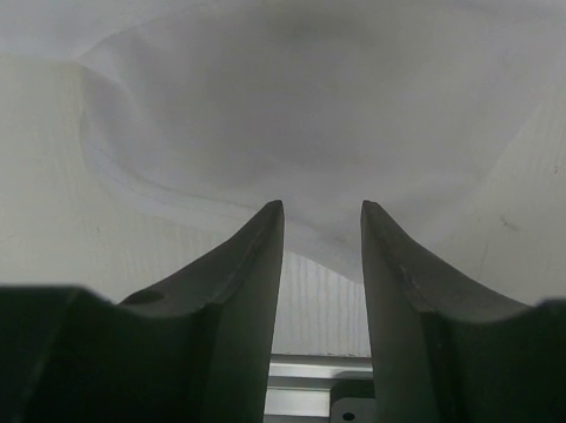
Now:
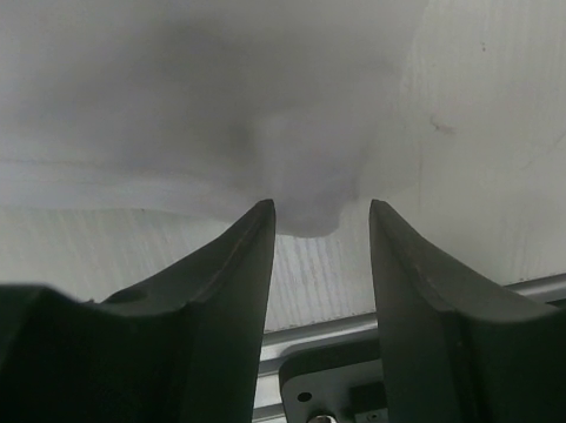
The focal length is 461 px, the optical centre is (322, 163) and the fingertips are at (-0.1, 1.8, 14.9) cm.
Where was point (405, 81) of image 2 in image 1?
[486, 186]
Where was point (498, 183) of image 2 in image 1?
[548, 277]
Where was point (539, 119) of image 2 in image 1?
out of view
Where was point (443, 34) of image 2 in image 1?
[524, 156]
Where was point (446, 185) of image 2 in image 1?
[504, 270]
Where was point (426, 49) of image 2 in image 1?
[508, 165]
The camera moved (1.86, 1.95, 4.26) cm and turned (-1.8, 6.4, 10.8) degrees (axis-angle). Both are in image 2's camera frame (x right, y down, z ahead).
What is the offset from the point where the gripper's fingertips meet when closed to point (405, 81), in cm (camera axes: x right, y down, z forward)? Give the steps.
Match in image 1: (486, 186)
Lens distortion: small
Corrected for the turn = (486, 186) rotated by (1.8, -6.4, -10.8) degrees = (430, 146)
Parallax in y = 146 - 81 = 65 px
Pixels from centre = 146 - 163 = -17 px
Depth = (focal length * move down - pixels from centre * move ahead) / parallax = (461 * 1.95 - (-17) * 4.26) / 65 = (898.95 - (-72.42)) / 65 = 971.37 / 65 = 14.9 cm
Right of the camera = (x - centre x) * depth / focal length = (405 - 322) * 14.9 / 461 = 2.7 cm
Down from the camera = (y - centre y) * depth / focal length = (81 - 163) * 14.9 / 461 = -2.7 cm
From the fingertips = (right, down, depth) - fingertips = (2.7, -2.7, 14.9) - (-0.1, 1.8, 14.9) = (2.8, -4.5, 0.0) cm
Would the fingertips close on that exact spot? no
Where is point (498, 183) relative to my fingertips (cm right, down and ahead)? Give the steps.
Match in image 1: (548, 277)
Lens distortion: small
Corrected for the turn = (548, 277) rotated by (1.8, -6.4, -10.8) degrees = (501, 220)
Parallax in y = 220 - 183 = 37 px
Pixels from centre = 220 - 163 = 57 px
Depth = (focal length * move down - pixels from centre * move ahead) / parallax = (461 * 1.95 - 57 * 4.26) / 37 = (898.95 - 242.82) / 37 = 656.13 / 37 = 17.7 cm
Right of the camera = (x - centre x) * depth / focal length = (498 - 322) * 17.7 / 461 = 6.8 cm
Down from the camera = (y - centre y) * depth / focal length = (183 - 163) * 17.7 / 461 = 0.8 cm
From the fingertips = (right, down, depth) - fingertips = (6.8, 0.8, 17.7) - (-0.1, 1.8, 14.9) = (6.9, -1.0, 2.8) cm
Would the fingertips close on that exact spot? no
